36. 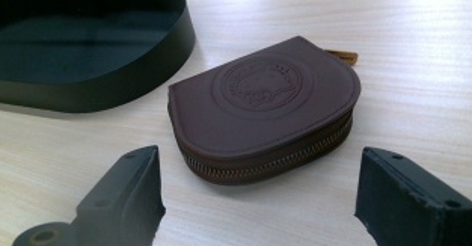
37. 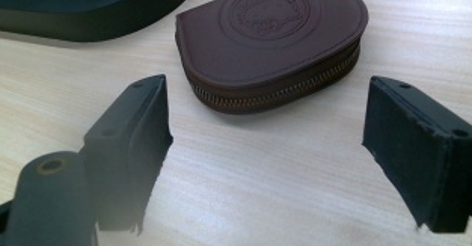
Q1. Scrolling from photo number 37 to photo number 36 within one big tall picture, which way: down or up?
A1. Up

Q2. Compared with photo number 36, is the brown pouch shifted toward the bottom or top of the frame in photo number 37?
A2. Top

